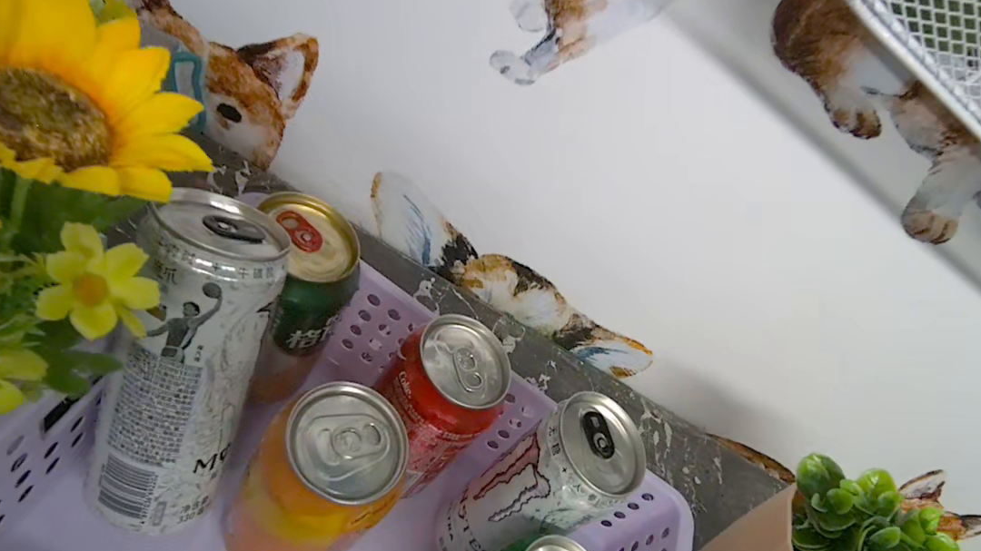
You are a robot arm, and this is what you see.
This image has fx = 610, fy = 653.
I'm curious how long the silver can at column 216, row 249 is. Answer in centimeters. 16 centimetres
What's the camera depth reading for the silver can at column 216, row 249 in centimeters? 24 centimetres
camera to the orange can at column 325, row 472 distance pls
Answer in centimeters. 26 centimetres
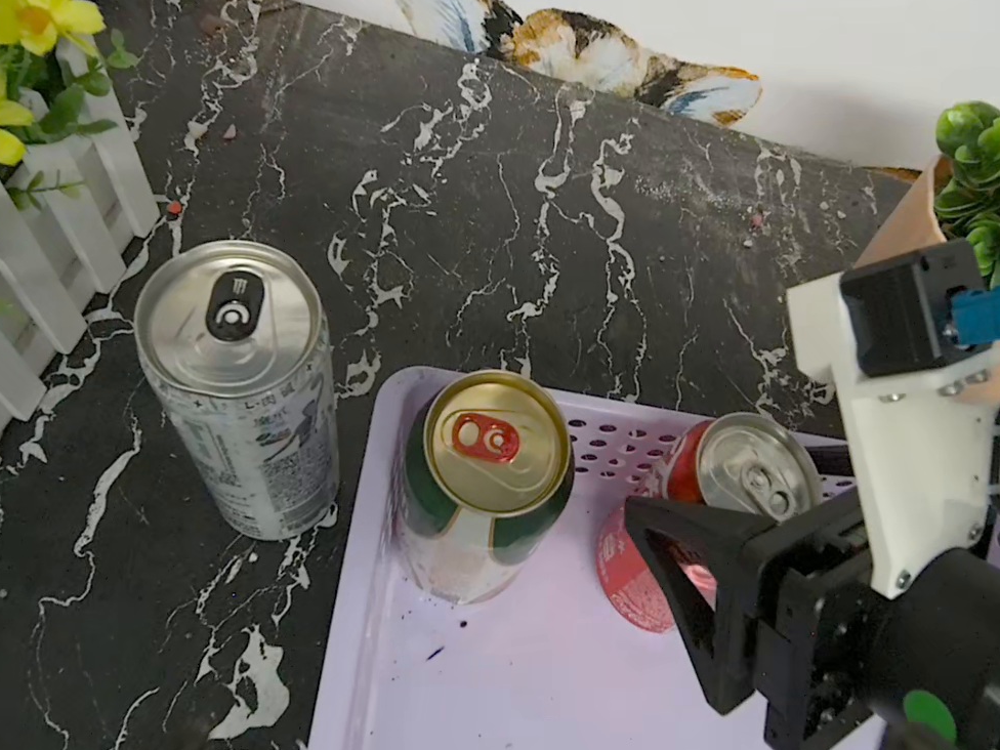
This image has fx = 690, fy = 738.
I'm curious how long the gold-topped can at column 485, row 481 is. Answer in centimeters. 10 centimetres
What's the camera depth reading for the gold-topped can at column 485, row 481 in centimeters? 24 centimetres
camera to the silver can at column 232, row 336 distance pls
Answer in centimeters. 22 centimetres
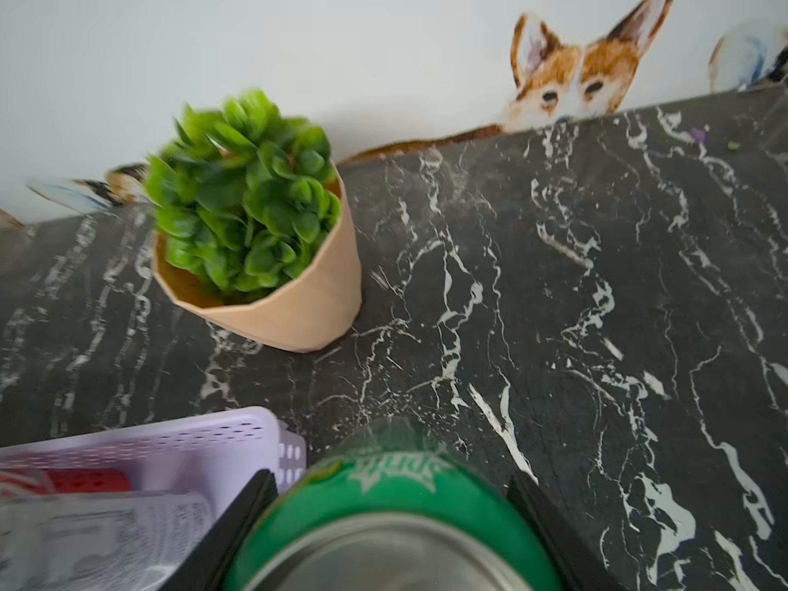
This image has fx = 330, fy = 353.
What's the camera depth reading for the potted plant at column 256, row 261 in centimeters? 20 centimetres
